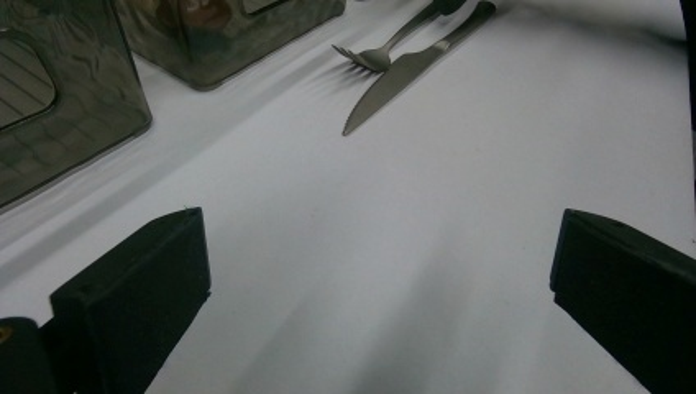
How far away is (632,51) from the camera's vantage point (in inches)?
12.39

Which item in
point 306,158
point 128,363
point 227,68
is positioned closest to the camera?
point 128,363

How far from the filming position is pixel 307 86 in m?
0.221

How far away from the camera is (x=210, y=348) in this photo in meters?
0.125

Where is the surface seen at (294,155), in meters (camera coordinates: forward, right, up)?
(0.185, -0.028, 0.022)

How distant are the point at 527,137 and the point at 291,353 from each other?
18.7cm

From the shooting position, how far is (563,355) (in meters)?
0.140

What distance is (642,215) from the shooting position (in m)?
0.193

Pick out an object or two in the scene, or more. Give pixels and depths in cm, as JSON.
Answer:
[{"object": "fork", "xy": [378, 56], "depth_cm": 25.0}]

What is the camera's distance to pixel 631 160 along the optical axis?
0.221 meters

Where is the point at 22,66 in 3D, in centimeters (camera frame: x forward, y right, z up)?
(12.2, -11.3, 4.5)

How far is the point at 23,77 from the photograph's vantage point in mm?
124

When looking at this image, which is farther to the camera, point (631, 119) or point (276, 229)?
point (631, 119)

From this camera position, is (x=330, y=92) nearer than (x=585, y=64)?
Yes

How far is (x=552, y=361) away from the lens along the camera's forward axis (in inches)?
5.42

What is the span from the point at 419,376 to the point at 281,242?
0.075m

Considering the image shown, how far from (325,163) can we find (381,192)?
0.033 m

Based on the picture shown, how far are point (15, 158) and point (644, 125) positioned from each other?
35.3cm
